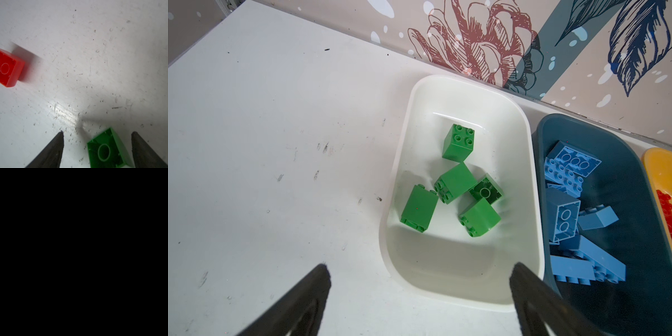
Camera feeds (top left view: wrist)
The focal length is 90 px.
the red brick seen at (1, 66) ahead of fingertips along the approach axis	1.9 in
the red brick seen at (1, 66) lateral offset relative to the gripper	Left 4.5 in
